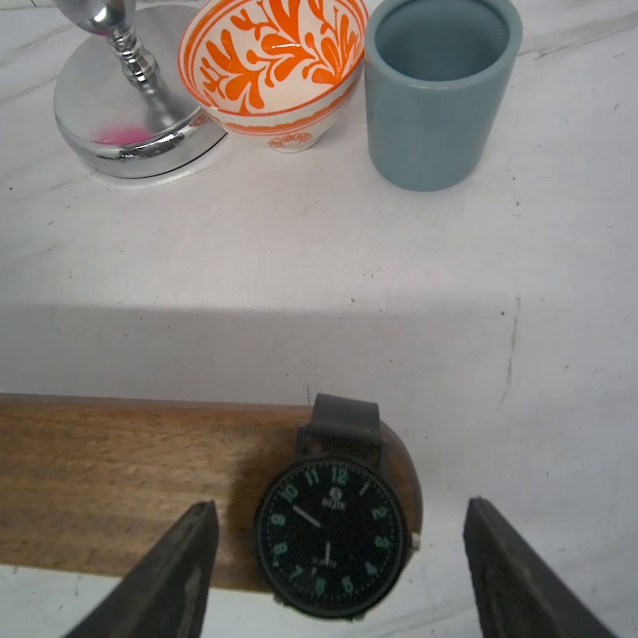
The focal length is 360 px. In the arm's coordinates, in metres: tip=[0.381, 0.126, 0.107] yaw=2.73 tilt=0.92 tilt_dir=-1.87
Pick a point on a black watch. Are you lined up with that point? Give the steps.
Black watch: at (332, 533)
Where the gripper would land if it went straight down: (340, 522)
Gap right in the picture ≈ -0.002 m
Gap up in the picture ≈ -0.002 m
Picture right, in the arm's axes = (cos(yaw), sin(yaw)) = (cos(2.73), sin(2.73)) = (-0.916, 0.400)
Picture up, in the arm's axes = (-sin(yaw), cos(yaw)) = (-0.400, -0.916)
Move = gap right × picture right + gap up × picture up = -0.002 × (-0.916, 0.400) + (-0.002) × (-0.400, -0.916) = (0.003, 0.001) m
New position = tip + move = (0.381, 0.126) + (0.003, 0.001) = (0.384, 0.127) m
Length of the move = √(0.003² + 0.001²) = 0.003 m
Lined up (within 0.02 m)? 0.003 < 0.02, so yes
